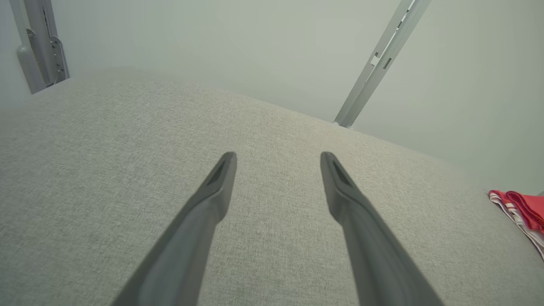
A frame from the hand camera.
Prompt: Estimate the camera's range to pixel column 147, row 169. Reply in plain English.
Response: Roughly 218mm.

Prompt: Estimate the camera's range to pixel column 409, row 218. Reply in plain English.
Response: Roughly 281mm.

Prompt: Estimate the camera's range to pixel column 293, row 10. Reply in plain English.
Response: Roughly 566mm.

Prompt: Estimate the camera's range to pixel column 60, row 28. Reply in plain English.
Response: Roughly 608mm.

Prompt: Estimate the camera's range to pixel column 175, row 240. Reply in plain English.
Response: Roughly 61mm.

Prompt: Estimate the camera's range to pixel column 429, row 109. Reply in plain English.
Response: Roughly 724mm.

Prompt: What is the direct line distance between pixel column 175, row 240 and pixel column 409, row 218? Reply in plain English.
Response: About 312mm, straight-line.

